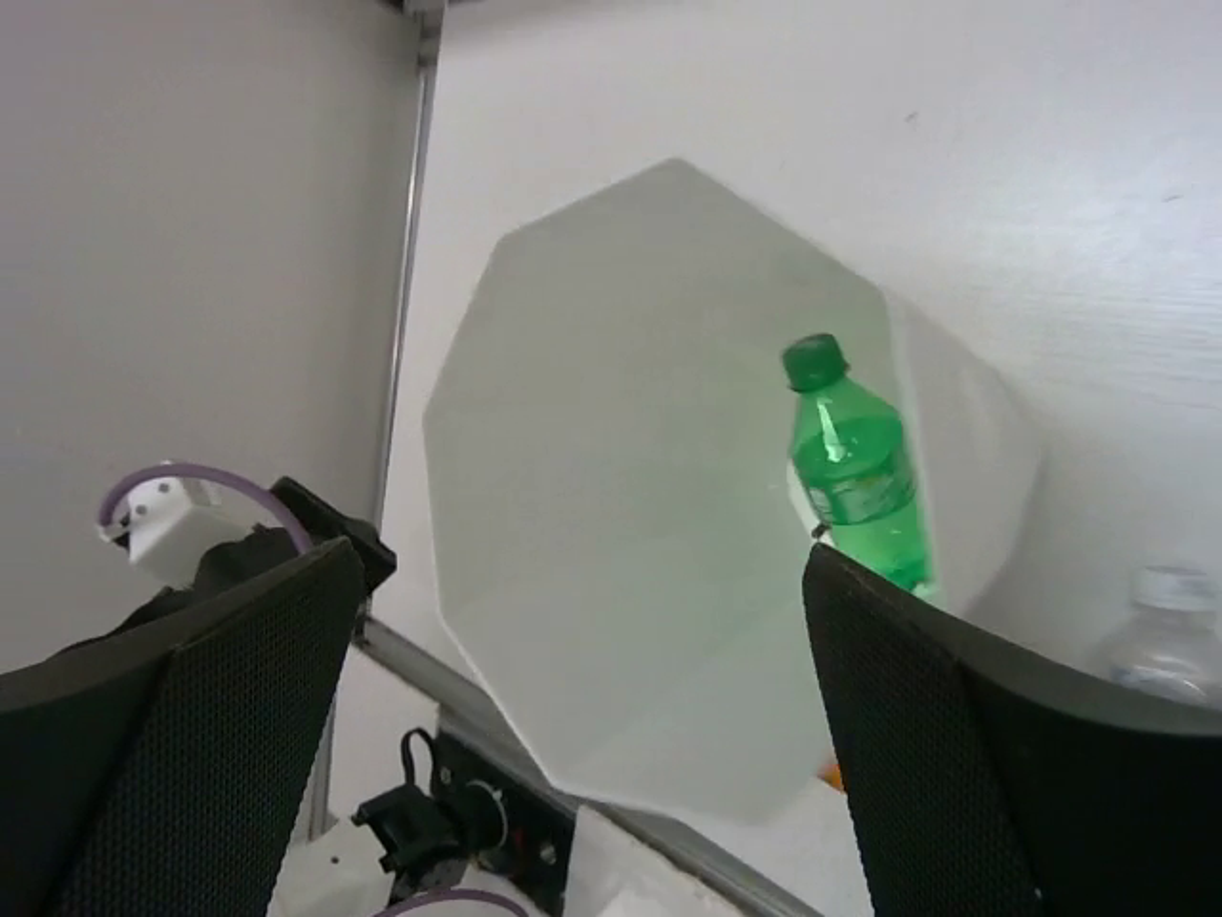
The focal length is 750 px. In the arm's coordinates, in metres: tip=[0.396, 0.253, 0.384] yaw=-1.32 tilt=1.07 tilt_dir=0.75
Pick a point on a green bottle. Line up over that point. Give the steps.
Green bottle: pixel (856, 469)
Where the gripper would land: (1021, 496)
Error right in the picture ≈ -0.028 m
Error up in the picture ≈ 0.016 m
Picture right, in the arm's axes = (cos(yaw), sin(yaw)) = (cos(-1.32), sin(-1.32)) = (0.248, -0.969)
Picture up, in the arm's axes = (-sin(yaw), cos(yaw)) = (0.969, 0.248)
Move = error right × picture right + error up × picture up = -0.028 × (0.248, -0.969) + 0.016 × (0.969, 0.248) = (0.009, 0.031) m
Target = tip + move = (0.396, 0.253) + (0.009, 0.031) = (0.405, 0.284) m
Length of the move = √(0.009² + 0.031²) = 0.032 m
Already lined up (within 0.02 m)? 0.032 ≥ 0.02, so no
